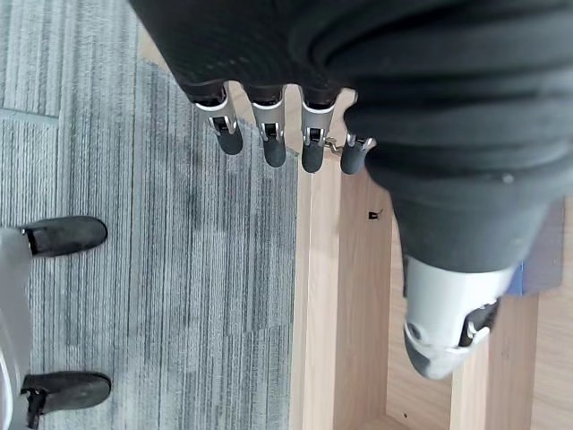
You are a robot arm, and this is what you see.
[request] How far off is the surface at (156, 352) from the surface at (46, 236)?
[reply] ~30.1 cm
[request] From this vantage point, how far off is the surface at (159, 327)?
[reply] I'd say 59.7 cm.
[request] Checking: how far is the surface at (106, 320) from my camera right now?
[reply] It's 54.7 cm away.
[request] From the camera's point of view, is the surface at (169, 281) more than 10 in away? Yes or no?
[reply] yes
